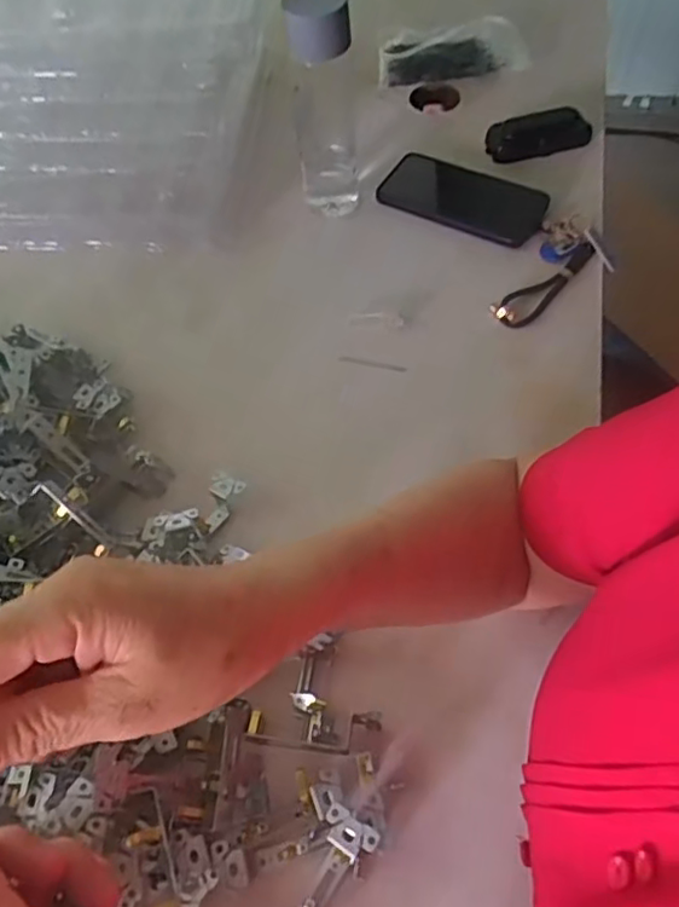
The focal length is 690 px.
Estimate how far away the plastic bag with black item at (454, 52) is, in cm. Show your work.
Edges: (378, 66), (523, 40)
Real size parallel to the image plane ~ 18.0 cm
Apparent size = sqrt((523 - 378)**2 + (66 - 40)**2) = 147 px
Distance = focal length * real size / apparent size = 690 * 18.0 / 147 = 84.5 cm
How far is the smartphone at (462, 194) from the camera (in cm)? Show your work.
Edges: (387, 174), (542, 226)
Real size parallel to the image plane ~ 16.7 cm
Apparent size = sqrt((542 - 387)**2 + (226 - 174)**2) = 163 px
Distance = focal length * real size / apparent size = 690 * 16.7 / 163 = 70.7 cm
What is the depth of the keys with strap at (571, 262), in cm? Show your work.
Edges: (489, 310), (601, 239)
Real size parallel to the image plane ~ 12.5 cm
Apparent size = sqrt((601 - 489)**2 + (310 - 239)**2) = 133 px
Distance = focal length * real size / apparent size = 690 * 12.5 / 133 = 64.8 cm
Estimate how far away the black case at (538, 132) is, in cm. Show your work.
Edges: (484, 146), (591, 125)
Real size parallel to the image plane ~ 11.8 cm
Apparent size = sqrt((591 - 484)**2 + (146 - 125)**2) = 109 px
Distance = focal length * real size / apparent size = 690 * 11.8 / 109 = 74.7 cm
